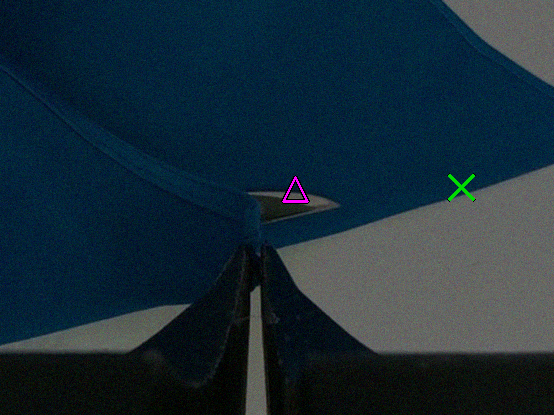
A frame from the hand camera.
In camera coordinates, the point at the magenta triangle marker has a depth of 259 millimeters.
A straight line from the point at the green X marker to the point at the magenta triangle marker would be 110 millimeters long.
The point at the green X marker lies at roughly 309 millimeters from the camera.
